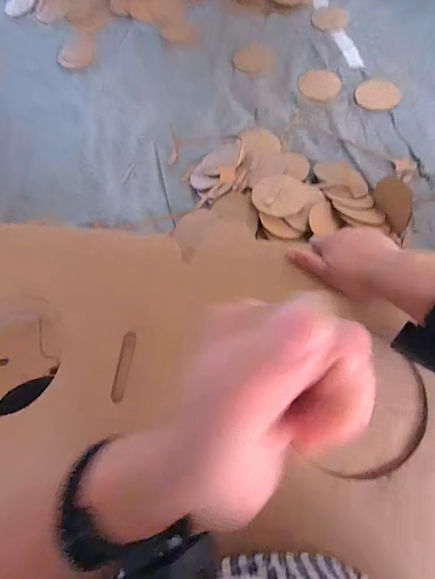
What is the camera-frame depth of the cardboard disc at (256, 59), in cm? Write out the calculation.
Edge pixels: (232, 59), (275, 59)
Real size across the line of sight ≈ 18.9 cm
Size in the image = 275 − 232 = 43 px
Focal length ≈ 320 px
Depth = focal length × real size ÷ size in the image = 320 × 18.9 ÷ 43 = 140.7 cm
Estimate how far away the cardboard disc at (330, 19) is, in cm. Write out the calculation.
Edge pixels: (311, 19), (348, 19)
Real size across the line of sight ≈ 17.2 cm
Size in the image = 348 − 311 = 37 px
Depth = focal length × real size ÷ size in the image = 320 × 17.2 ÷ 37 = 148.8 cm
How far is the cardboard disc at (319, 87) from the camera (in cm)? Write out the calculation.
Edge pixels: (297, 85), (341, 85)
Real size across the line of sight ≈ 17.9 cm
Size in the image = 341 − 297 = 44 px
Depth = focal length × real size ÷ size in the image = 320 × 17.9 ÷ 44 = 130.2 cm
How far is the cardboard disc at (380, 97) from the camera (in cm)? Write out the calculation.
Edge pixels: (354, 96), (401, 96)
Real size across the line of sight ≈ 18.2 cm
Size in the image = 401 − 354 = 47 px
Depth = focal length × real size ÷ size in the image = 320 × 18.2 ÷ 47 = 123.9 cm
